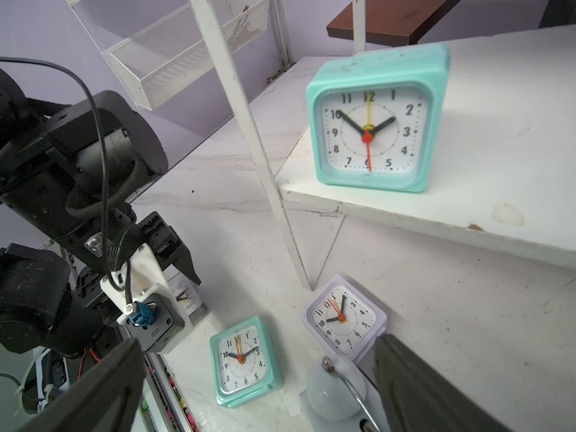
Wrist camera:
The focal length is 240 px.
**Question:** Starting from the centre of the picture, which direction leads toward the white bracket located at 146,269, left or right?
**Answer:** Left.

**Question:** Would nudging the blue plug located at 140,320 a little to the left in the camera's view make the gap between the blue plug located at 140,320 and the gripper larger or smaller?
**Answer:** Larger.

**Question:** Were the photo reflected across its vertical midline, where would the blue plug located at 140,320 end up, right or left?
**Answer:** Right.

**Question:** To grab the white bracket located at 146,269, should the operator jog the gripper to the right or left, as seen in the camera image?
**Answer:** Left.

